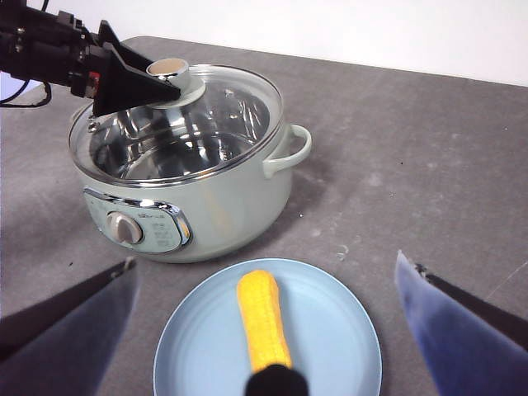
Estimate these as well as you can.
the depth move for the corn to reach the plate at 202,359, relative to the camera, is closer
Looking at the corn, you'd find the gripper off to the right in this shot.
Horizontal side of the plate at 202,359 where the fingertips appear: right
